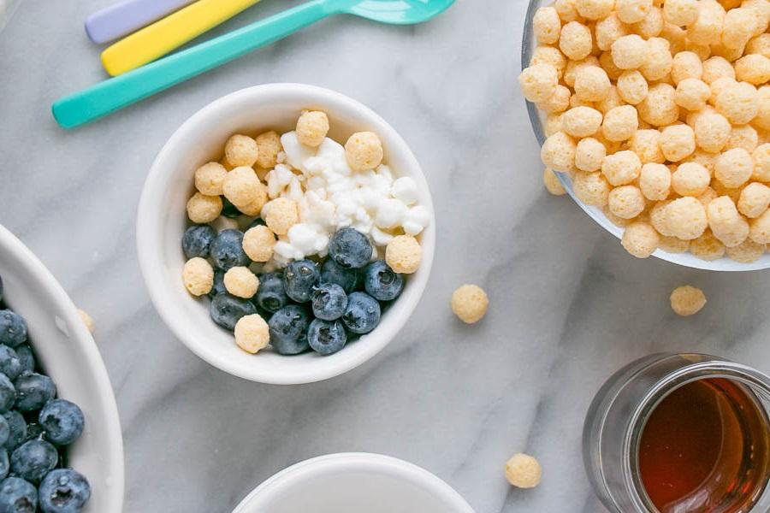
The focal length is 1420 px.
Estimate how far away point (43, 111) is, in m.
0.557
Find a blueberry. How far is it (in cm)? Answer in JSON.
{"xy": [62, 421], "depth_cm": 47.2}
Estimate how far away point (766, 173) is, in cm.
47.9
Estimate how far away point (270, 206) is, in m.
0.508
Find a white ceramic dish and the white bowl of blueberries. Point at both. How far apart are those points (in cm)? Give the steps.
White ceramic dish: pixel (173, 225), depth: about 51.7 cm
White bowl of blueberries: pixel (309, 261), depth: about 50.9 cm
Difference in the image plane: about 5.1 cm
Depth difference = 51.7 - 50.9 = 0.8 cm
Straight-line distance = sqrt(difference in the image plane^2 + depth difference^2) = sqrt(5.1^2 + 0.8^2) = 5.2 cm
